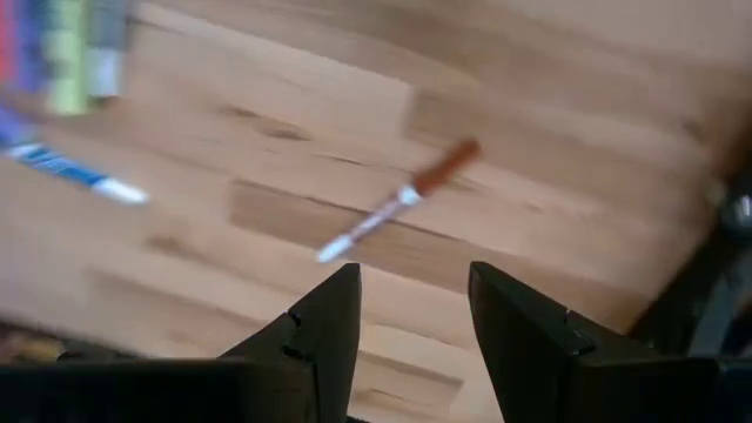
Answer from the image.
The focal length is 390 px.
tip-to-blue marker near (25, 150) offset:
Left by 26.6 cm / up by 0.2 cm / forward by 17.3 cm
finger-to-light green marker near (66, 34) gap:
24.4 cm
